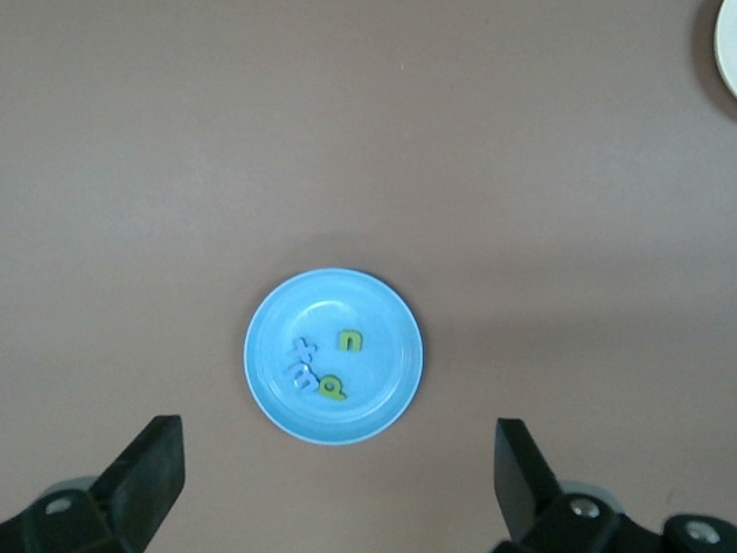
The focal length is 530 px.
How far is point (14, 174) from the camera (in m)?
0.60
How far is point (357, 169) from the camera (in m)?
0.61
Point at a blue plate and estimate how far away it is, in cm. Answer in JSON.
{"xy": [332, 351], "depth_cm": 61.0}
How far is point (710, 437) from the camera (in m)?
0.63
